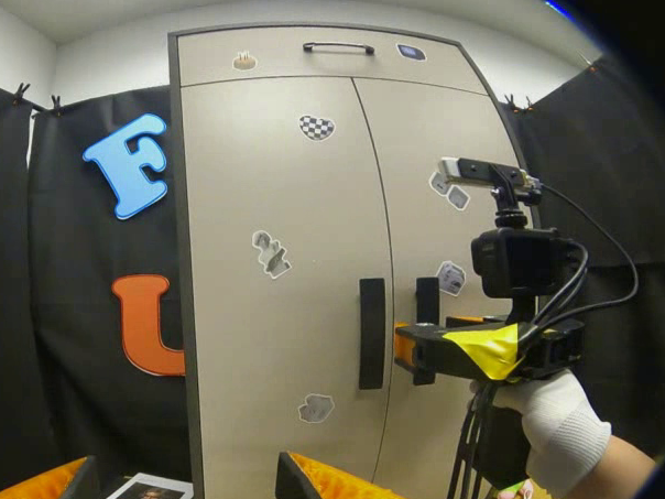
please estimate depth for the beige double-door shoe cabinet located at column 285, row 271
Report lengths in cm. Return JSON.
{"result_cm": 41.7}
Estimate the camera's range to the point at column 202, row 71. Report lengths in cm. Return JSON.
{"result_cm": 44.2}
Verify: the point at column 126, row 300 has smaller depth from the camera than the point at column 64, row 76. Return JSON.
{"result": true}
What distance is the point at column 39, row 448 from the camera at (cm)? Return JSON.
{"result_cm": 52.1}
